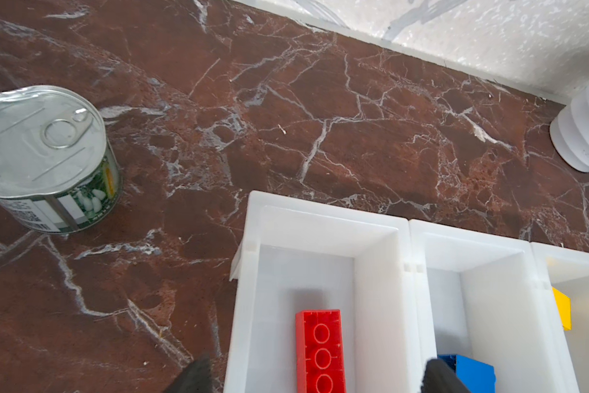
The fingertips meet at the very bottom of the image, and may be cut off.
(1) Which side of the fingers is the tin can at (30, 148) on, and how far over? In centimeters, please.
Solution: It's 17.2 centimeters left.
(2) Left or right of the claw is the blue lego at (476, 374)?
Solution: Right, I think.
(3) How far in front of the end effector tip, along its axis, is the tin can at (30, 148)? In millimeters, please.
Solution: 131 millimeters ahead.
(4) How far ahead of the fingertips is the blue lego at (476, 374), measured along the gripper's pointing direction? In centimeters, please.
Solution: 11.4 centimeters from the fingertips.
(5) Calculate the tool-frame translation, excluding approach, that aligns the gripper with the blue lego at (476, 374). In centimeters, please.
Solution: The gripper should go 13.2 centimeters right and 15.7 centimeters down.
